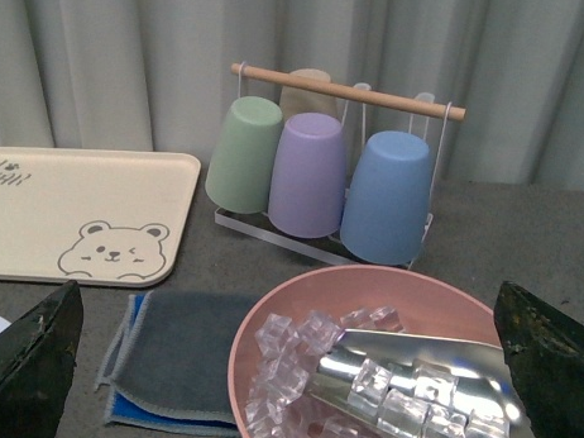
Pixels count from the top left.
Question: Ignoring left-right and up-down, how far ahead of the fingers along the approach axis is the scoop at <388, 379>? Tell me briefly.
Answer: Approx. 135 millimeters.

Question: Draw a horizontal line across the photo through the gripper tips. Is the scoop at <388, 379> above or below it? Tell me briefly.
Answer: In the photo, the scoop at <388, 379> is below the gripper tips.

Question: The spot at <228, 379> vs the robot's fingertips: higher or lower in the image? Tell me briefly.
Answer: In the image, the spot at <228, 379> appears lower than the robot's fingertips.

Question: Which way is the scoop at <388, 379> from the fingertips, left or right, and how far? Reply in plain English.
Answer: 87 millimeters to the right to line up with the scoop at <388, 379>.

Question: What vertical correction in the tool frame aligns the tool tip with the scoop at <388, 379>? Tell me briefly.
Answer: Target offset 196 millimeters down.

